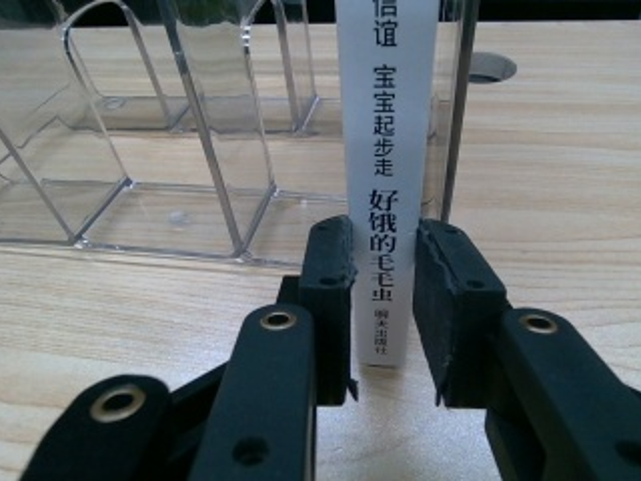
[INFO] the thin book at column 385, row 151 depth value: 86 mm
[INFO] the point at column 179, row 449 distance from lens: 62 mm
[INFO] depth to the point at column 47, row 327: 179 mm
[INFO] proximity winner the point at column 593, row 337 vs the point at column 491, row 215: the point at column 593, row 337
[INFO] distance from camera to the point at column 115, row 315: 179 mm
